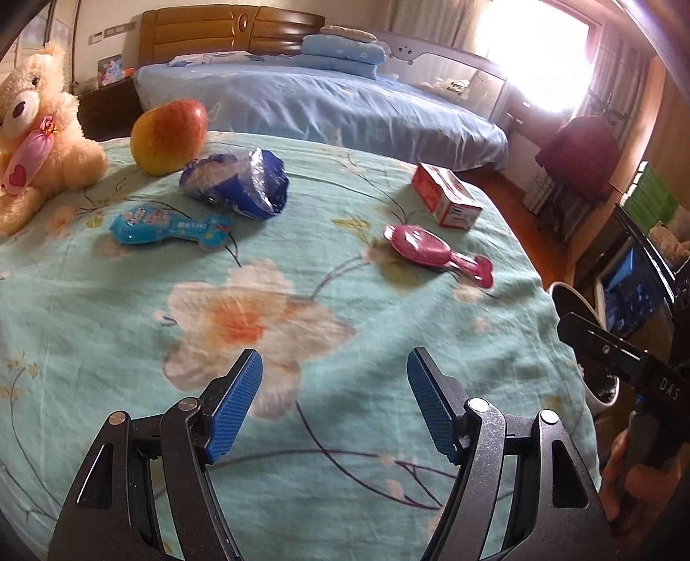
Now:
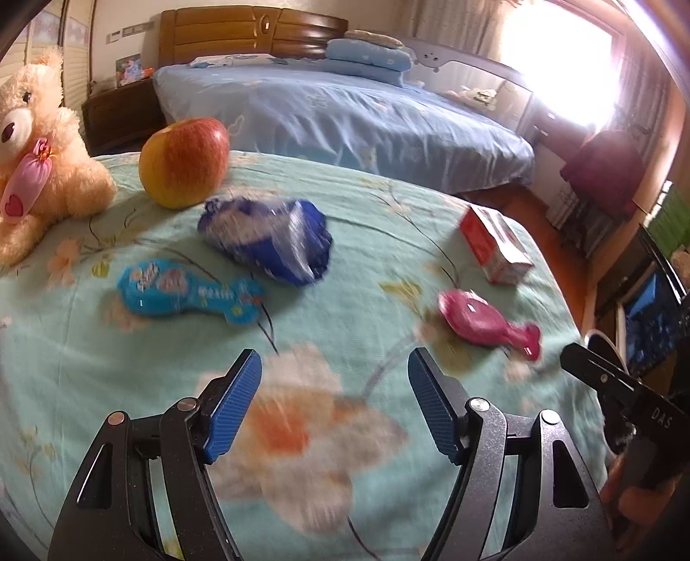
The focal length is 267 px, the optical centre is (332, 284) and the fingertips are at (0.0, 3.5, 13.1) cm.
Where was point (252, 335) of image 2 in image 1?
[220, 254]
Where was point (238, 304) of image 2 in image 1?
[209, 231]
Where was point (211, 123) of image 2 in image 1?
[192, 101]
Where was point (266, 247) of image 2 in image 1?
[234, 184]
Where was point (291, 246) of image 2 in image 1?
[253, 180]
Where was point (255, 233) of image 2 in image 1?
[226, 174]
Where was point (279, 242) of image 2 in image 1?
[243, 177]
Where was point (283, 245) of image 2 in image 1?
[247, 180]
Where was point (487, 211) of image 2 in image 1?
[438, 168]
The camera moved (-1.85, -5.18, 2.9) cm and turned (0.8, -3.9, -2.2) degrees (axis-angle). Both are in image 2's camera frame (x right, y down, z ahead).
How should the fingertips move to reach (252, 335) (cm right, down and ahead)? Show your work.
In image 1: (220, 254)
Lens distortion: small
Corrected for the turn = (220, 254) rotated by (-0.8, 3.9, 2.2) degrees = (242, 255)
Disparity in y = 255 - 335 = -80 px
Pixels from centre = 255 - 284 = -29 px
Depth = (focal length * move down - pixels from centre * move ahead) / disparity = (267 * (-5.18) - (-29) * 2.9) / (-80) = (-1383.06 - (-84.1)) / (-80) = -1298.96 / (-80) = 16.2 cm
Right of the camera ~ -5.0 cm
Down from the camera ~ 3.3 cm
Offset = (right, down, depth) - fingertips = (-5.0, 3.3, 16.2) - (0.0, 3.5, 13.1) = (-5.0, -0.2, 3.1) cm
Between the fingers? no
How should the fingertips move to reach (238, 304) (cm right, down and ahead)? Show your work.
In image 1: (209, 231)
Lens distortion: too large to triangulate
Estimated depth ~ 15.8 cm
Right of the camera ~ -5.8 cm
Down from the camera ~ 1.3 cm
Offset = (right, down, depth) - fingertips = (-5.8, 1.3, 15.8) - (0.0, 3.5, 13.1) = (-5.8, -2.2, 2.7) cm
Between the fingers? no
